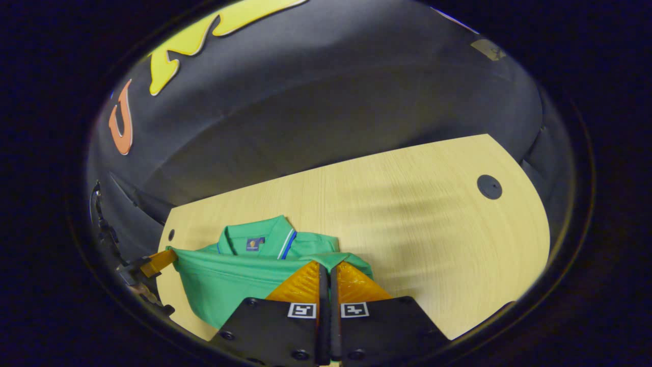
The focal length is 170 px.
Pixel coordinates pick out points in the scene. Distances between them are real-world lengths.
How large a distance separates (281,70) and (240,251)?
0.34m

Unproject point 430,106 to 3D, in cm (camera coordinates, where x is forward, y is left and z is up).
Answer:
(21.5, -18.7, 16.7)

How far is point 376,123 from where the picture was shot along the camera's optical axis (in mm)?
255

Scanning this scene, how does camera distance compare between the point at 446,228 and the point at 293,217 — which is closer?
the point at 446,228

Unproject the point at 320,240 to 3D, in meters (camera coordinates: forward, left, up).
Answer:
(0.226, 0.010, -0.087)

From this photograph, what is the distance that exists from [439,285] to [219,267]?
0.34m

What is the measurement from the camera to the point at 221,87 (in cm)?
16.8

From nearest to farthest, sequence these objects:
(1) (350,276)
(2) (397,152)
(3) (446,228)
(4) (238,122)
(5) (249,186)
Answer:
(1) (350,276)
(3) (446,228)
(4) (238,122)
(2) (397,152)
(5) (249,186)

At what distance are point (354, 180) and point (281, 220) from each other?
0.15m

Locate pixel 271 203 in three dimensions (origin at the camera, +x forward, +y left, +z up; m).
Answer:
(0.314, 0.112, -0.034)

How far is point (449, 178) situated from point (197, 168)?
1.761 feet

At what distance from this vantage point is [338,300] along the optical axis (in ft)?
0.24

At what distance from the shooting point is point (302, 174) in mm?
345

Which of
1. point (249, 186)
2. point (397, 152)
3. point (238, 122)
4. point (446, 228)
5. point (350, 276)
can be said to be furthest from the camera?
point (249, 186)

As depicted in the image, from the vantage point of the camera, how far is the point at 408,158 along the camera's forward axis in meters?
0.29

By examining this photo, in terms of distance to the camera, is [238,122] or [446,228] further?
[238,122]

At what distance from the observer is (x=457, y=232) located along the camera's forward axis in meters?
0.17

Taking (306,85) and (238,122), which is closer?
(306,85)

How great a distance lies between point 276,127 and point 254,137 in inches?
1.88

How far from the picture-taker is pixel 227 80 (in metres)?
0.16

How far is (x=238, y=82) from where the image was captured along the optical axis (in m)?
0.17

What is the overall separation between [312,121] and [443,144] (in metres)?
0.28

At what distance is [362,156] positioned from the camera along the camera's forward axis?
326mm
